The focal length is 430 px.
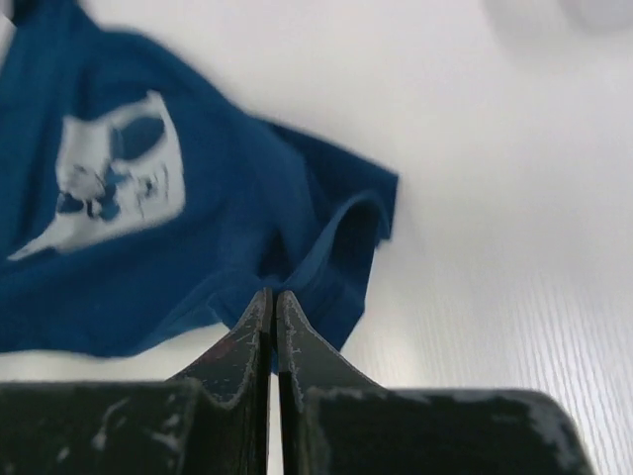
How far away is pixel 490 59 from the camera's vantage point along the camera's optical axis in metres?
0.34

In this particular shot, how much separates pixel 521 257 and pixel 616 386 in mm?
94

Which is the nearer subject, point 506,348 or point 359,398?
point 359,398

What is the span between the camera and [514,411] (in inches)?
1.34

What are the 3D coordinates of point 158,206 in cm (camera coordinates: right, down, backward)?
(-15.1, -3.0, -39.9)

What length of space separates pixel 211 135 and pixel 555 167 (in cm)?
28.6

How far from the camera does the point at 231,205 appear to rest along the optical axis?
1.241 feet

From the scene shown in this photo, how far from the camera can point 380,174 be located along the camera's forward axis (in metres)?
0.34

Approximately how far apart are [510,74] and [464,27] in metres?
0.06

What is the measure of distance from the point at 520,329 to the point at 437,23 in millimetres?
253

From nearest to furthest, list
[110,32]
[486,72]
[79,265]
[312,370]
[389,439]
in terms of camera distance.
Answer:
[389,439]
[312,370]
[486,72]
[79,265]
[110,32]

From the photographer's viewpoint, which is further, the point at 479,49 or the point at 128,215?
the point at 128,215

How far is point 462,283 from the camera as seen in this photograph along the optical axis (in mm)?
312

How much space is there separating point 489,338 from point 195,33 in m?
0.41

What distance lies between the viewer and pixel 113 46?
1.538 feet

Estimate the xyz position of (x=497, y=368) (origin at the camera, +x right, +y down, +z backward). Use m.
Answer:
(0.120, 0.088, -0.293)

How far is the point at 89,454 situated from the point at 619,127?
0.36 meters

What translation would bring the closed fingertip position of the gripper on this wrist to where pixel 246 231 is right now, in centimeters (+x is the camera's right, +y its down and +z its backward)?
(-4.6, -2.7, -21.4)

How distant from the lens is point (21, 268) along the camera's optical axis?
14.87 inches

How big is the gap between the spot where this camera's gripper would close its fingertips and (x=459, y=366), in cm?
20.0

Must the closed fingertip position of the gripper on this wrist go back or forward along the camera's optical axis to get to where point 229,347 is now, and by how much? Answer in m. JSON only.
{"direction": "back", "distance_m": 0.056}

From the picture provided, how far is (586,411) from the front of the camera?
27.3 cm

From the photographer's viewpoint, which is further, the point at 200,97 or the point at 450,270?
the point at 200,97

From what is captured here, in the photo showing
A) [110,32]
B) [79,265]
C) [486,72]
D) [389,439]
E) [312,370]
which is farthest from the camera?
[110,32]

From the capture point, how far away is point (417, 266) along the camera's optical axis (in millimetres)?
323

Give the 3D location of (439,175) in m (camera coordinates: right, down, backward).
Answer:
(0.093, -0.047, -0.334)

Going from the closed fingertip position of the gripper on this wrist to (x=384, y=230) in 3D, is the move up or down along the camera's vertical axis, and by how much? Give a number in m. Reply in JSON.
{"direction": "up", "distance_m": 0.027}
